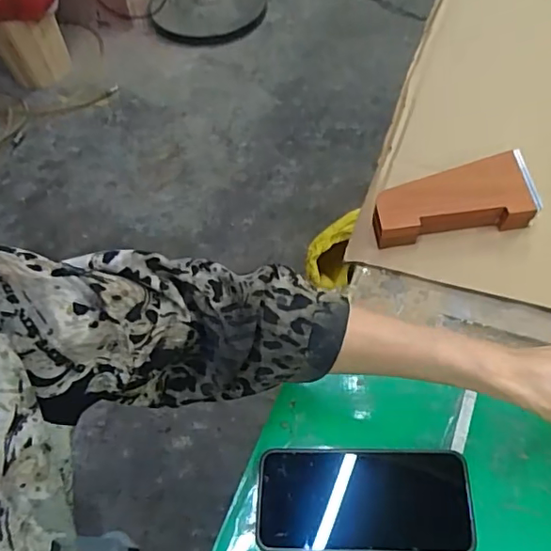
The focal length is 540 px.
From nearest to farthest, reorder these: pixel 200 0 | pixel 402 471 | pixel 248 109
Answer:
pixel 402 471
pixel 248 109
pixel 200 0

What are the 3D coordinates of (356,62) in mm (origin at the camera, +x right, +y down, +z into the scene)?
(269, -694, 1832)

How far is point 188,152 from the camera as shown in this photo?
163.7 cm

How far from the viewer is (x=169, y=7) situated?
6.607ft

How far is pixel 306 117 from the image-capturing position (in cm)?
170.9

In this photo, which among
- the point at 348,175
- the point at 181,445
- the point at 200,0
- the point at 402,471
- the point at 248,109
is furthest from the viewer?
the point at 200,0

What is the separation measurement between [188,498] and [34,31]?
140.1cm

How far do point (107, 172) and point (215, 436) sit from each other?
0.958 metres

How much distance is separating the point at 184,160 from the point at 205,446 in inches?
34.12

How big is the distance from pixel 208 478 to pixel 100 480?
0.733 ft

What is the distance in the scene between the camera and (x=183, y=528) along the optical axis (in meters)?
1.040

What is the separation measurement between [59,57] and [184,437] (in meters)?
1.380

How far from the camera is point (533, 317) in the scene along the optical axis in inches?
19.38

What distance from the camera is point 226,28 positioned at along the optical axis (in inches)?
79.59

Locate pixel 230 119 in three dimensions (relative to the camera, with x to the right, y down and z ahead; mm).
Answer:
(-135, -472, 1705)

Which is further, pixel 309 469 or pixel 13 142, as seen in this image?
pixel 13 142

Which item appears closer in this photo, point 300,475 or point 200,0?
point 300,475

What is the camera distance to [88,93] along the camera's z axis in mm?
1895

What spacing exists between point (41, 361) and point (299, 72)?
68.94 inches

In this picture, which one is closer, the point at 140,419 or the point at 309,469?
the point at 309,469

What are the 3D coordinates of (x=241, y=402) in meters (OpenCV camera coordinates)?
(-0.074, 0.279, 1.158)

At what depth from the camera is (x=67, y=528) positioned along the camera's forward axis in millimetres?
263

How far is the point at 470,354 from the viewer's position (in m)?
0.329
